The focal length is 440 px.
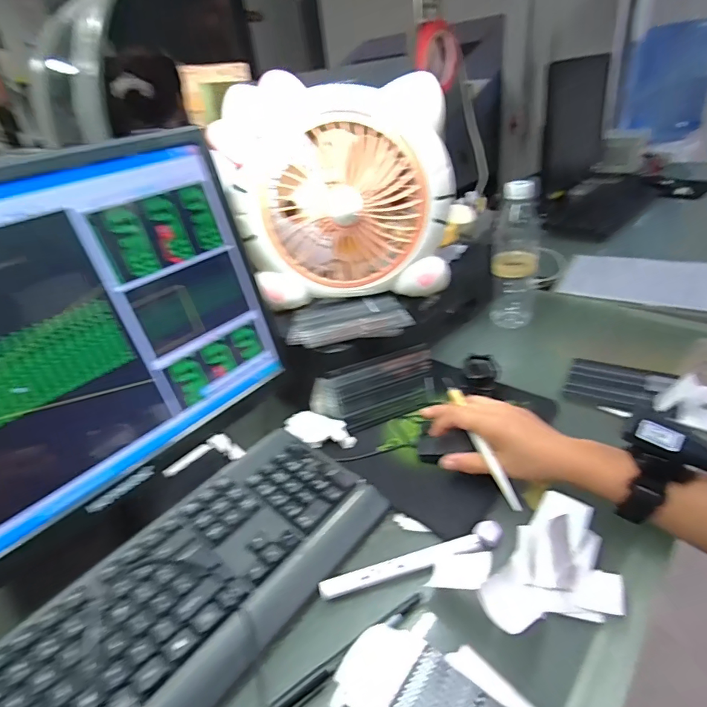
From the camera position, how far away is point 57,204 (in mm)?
363

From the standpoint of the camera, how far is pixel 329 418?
55.9cm

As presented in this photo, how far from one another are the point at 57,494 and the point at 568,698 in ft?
1.43

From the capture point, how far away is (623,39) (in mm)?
1443

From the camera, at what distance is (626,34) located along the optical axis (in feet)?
4.68

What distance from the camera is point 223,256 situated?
474mm

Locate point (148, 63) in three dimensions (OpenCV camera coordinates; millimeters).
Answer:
(-584, -829, 1276)

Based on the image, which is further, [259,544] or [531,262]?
[531,262]

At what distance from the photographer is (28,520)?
38.2 centimetres

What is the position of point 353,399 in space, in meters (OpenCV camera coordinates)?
(0.000, 0.059, 0.565)

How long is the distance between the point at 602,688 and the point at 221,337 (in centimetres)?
44.7

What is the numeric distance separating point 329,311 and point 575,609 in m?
0.40

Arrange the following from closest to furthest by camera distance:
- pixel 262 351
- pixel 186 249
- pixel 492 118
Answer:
pixel 186 249 → pixel 262 351 → pixel 492 118

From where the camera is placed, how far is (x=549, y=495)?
15.88 inches

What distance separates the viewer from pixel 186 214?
0.44m

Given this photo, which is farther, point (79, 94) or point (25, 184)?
point (79, 94)

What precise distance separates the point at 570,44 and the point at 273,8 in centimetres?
156.6

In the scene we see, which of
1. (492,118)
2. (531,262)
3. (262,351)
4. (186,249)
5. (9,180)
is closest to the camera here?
(9,180)

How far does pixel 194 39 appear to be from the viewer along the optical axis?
2285 mm

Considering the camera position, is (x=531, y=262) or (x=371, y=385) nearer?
(x=371, y=385)

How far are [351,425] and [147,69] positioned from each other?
4.263 feet

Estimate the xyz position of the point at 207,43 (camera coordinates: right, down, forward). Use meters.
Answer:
(-0.765, -1.633, 2.343)

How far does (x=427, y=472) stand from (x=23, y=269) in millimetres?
766
